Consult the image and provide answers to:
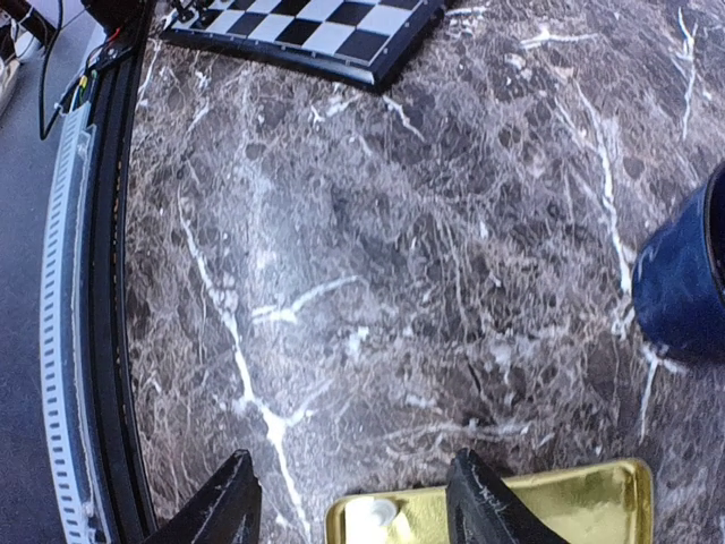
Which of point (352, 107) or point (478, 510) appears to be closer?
point (478, 510)

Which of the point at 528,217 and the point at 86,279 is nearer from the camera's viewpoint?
the point at 528,217

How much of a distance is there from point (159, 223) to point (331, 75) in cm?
17.2

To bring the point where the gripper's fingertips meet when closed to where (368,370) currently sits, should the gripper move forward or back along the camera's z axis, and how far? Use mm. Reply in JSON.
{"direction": "forward", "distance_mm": 112}

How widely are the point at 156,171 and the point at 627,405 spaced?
0.369 metres

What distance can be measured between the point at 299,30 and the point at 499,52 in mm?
157

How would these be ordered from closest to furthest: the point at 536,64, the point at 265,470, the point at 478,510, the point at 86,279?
the point at 478,510
the point at 265,470
the point at 536,64
the point at 86,279

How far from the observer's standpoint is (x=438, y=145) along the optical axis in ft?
0.756

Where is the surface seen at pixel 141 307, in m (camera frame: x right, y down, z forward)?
(-0.156, 0.026, 0.257)

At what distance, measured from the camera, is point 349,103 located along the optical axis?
256 millimetres

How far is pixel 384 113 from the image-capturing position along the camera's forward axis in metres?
0.246

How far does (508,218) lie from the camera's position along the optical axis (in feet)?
0.681

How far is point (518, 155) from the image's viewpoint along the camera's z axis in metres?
0.215

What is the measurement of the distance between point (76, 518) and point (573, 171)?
0.454 metres

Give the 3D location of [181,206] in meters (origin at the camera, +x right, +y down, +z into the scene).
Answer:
(-0.128, -0.050, 0.271)

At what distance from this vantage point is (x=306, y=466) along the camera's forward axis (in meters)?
0.199

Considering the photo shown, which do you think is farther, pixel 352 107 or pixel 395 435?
pixel 352 107

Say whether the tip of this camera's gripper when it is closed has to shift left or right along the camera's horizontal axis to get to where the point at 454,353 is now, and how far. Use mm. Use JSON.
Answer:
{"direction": "right", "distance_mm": 53}

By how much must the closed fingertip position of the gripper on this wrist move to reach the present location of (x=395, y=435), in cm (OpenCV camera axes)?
(2.3, 3.4, 9.9)

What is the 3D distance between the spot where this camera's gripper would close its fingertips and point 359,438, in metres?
0.110

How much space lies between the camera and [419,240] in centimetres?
21.7

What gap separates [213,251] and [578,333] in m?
0.230

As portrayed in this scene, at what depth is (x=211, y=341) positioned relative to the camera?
0.235 m

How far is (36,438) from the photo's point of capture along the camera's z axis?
253mm

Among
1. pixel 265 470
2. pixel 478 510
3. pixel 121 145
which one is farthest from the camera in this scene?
pixel 121 145

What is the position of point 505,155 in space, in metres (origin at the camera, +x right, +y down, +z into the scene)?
(0.094, -0.071, 0.217)

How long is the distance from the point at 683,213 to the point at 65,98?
619mm
